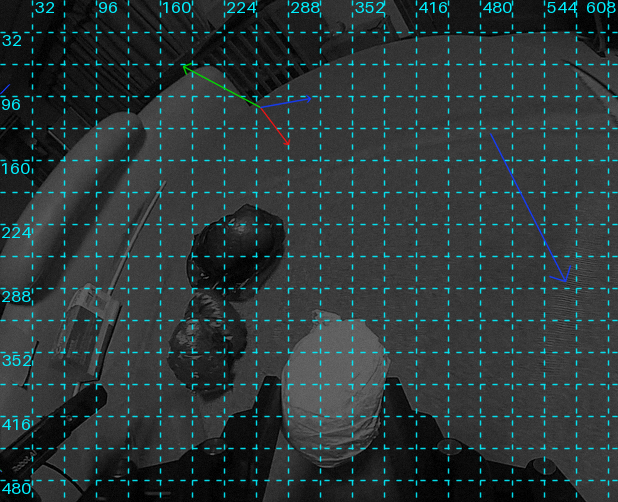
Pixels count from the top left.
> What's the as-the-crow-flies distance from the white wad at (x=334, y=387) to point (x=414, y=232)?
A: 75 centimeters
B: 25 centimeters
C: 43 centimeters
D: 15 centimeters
D
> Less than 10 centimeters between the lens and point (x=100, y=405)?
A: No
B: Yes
A
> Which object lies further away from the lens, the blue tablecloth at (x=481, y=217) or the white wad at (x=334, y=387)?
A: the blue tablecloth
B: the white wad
A
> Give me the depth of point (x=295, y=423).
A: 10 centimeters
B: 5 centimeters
A
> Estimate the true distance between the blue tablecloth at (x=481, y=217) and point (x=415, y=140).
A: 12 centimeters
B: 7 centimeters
A
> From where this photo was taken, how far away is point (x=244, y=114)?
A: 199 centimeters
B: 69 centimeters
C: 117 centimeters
B
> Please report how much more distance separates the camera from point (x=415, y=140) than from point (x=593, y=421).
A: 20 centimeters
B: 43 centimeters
A
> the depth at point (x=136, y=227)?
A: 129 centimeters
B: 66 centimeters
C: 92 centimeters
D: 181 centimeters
B
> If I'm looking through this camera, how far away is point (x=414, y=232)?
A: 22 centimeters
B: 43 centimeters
A
